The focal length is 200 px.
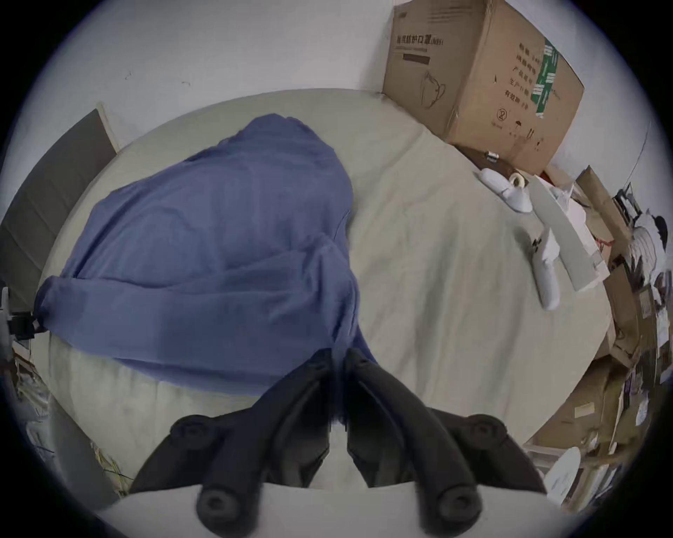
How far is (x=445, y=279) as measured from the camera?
18.8 centimetres

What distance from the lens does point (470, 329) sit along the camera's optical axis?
162mm

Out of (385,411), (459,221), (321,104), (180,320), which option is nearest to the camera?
(385,411)

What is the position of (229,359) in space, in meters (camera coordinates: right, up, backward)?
(-0.085, -0.072, -0.133)

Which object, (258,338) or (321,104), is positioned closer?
(258,338)

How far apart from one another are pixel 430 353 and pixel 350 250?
123mm

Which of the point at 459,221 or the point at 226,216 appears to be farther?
the point at 459,221

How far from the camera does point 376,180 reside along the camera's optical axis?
0.260 metres

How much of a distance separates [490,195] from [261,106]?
0.683 metres

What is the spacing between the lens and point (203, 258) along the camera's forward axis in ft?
0.581

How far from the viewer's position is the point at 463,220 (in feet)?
0.777

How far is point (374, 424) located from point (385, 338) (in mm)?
100

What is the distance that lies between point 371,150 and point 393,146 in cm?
5.5

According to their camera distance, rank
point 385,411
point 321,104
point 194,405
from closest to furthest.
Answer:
1. point 385,411
2. point 194,405
3. point 321,104

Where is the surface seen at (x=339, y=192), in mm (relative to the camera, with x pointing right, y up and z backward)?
(3, 95, -233)

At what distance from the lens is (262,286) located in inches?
6.50

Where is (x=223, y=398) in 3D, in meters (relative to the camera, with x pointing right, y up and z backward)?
(-0.093, -0.106, -0.124)

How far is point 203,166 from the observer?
252mm

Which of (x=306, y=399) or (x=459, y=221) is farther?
(x=459, y=221)

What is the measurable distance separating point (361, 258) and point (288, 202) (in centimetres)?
10.7

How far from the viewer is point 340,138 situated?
327 millimetres

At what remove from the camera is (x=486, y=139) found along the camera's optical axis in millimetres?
373

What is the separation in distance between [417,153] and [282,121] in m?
0.276
